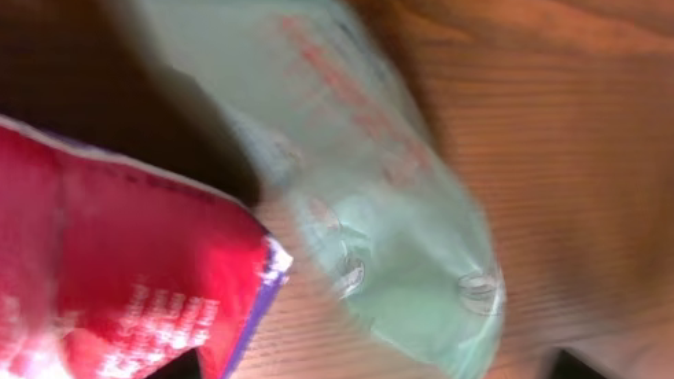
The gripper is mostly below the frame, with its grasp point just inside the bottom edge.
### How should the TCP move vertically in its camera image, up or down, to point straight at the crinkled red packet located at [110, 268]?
The gripper should go up.

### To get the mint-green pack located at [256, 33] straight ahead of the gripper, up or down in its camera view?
Up, in the camera frame.

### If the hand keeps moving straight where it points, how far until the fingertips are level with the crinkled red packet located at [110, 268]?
0.010 meters ahead.

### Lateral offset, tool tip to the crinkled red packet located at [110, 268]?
0.056 meters to the left or so.

